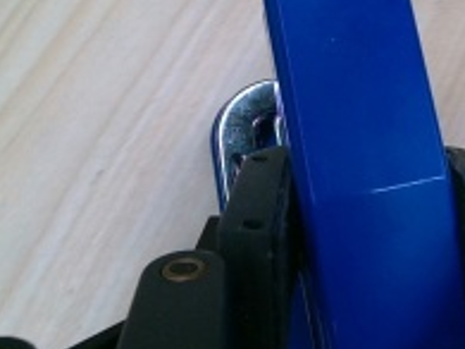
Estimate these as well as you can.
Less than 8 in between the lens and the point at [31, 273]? yes
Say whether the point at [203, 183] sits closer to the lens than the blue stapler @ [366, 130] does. no
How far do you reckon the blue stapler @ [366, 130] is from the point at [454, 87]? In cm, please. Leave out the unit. 7.3
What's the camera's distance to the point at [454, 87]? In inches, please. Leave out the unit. 5.5
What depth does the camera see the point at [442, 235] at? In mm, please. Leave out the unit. 79
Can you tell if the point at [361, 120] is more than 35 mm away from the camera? yes
